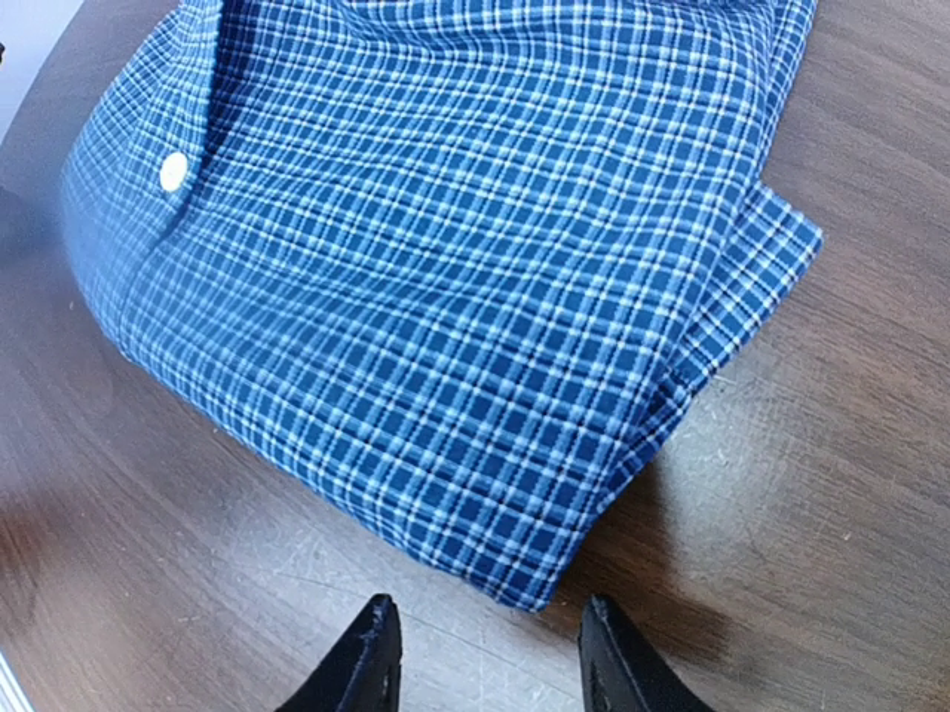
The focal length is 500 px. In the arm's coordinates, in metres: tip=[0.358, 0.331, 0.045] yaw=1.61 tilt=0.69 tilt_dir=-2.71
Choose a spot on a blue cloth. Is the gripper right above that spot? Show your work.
Blue cloth: pixel (460, 251)
Going straight down, the gripper lands at: (525, 589)
Error right in the picture ≈ -0.005 m
Error up in the picture ≈ 0.079 m
Picture right, in the arm's axes = (cos(yaw), sin(yaw)) = (cos(1.61), sin(1.61)) = (-0.039, 0.999)
Picture up, in the arm's axes = (-sin(yaw), cos(yaw)) = (-0.999, -0.039)
Move = error right × picture right + error up × picture up = -0.005 × (-0.039, 0.999) + 0.079 × (-0.999, -0.039) = (-0.079, -0.008) m
New position = tip + move = (0.358, 0.331) + (-0.079, -0.008) = (0.279, 0.323) m
Length of the move = √((-0.079)² + (-0.008)²) = 0.079 m
Lined up (within 0.02 m)? 0.079 ≥ 0.02, so no
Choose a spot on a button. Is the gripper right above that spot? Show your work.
Button: pixel (172, 174)
Going straight down, the gripper lands at: (525, 589)
Error right in the picture ≈ -0.095 m
Error up in the picture ≈ 0.118 m
Picture right, in the arm's axes = (cos(yaw), sin(yaw)) = (cos(1.61), sin(1.61)) = (-0.039, 0.999)
Picture up, in the arm's axes = (-sin(yaw), cos(yaw)) = (-0.999, -0.039)
Move = error right × picture right + error up × picture up = -0.095 × (-0.039, 0.999) + 0.118 × (-0.999, -0.039) = (-0.114, -0.100) m
New position = tip + move = (0.358, 0.331) + (-0.114, -0.100) = (0.244, 0.231) m
Length of the move = √((-0.114)² + (-0.100)²) = 0.152 m
Lined up (within 0.02 m)? 0.152 ≥ 0.02, so no
